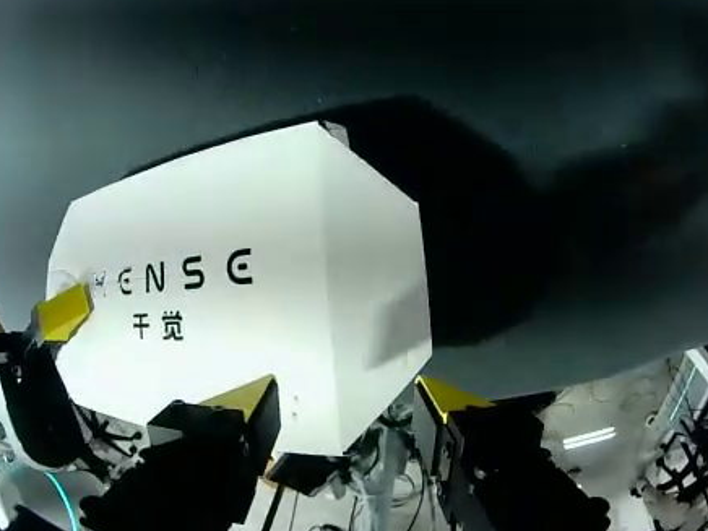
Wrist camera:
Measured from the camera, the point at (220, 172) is 15.0 cm away.
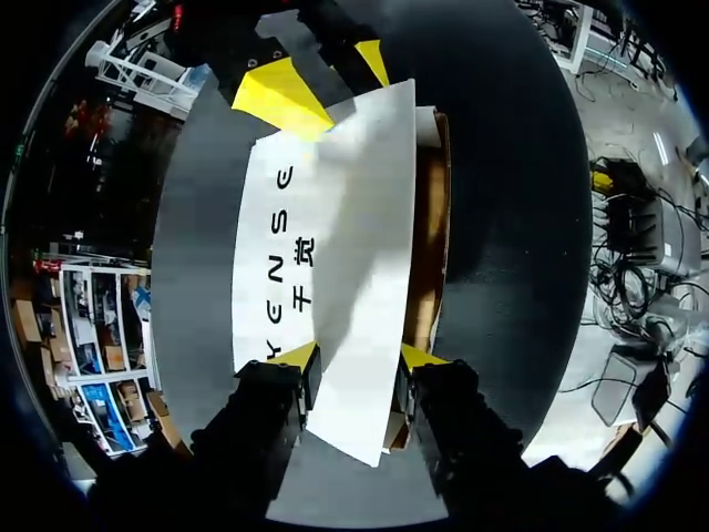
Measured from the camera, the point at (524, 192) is 11.1 cm away.
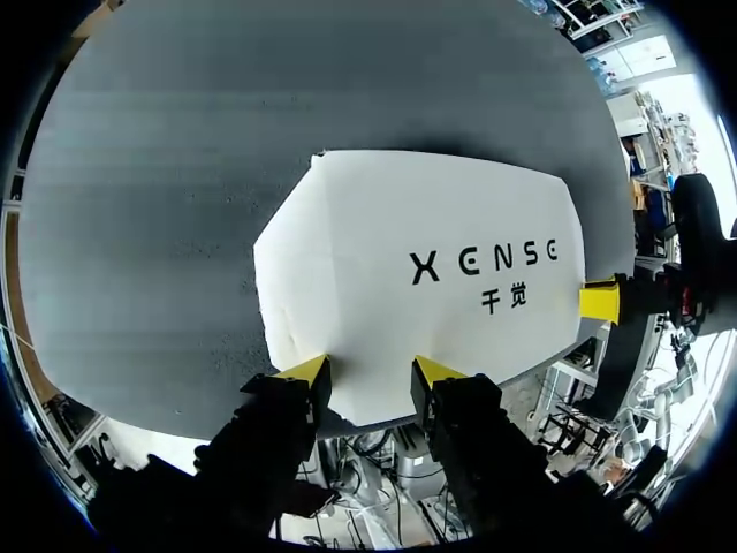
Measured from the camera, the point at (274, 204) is 13.7 cm away.
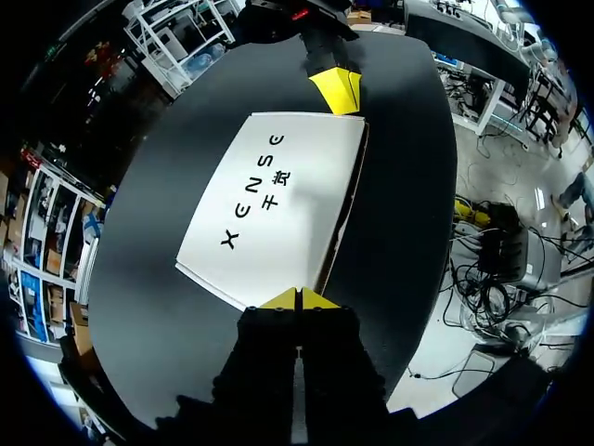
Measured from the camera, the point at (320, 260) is 13.4 cm away.
